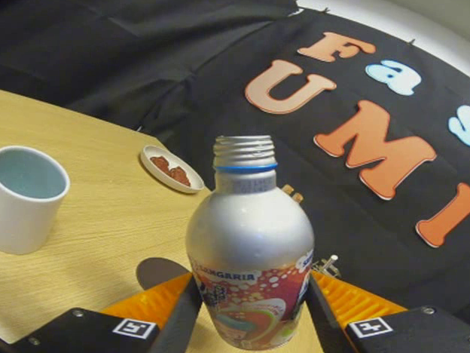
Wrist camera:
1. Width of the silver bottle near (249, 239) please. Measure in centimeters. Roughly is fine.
That'd be about 6 cm.
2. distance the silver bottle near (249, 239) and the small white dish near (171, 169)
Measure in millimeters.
Looks like 555 mm.
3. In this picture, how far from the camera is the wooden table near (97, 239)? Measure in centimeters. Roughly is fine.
About 24 cm.
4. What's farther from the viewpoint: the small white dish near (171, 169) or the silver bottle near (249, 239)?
Looks like the small white dish.
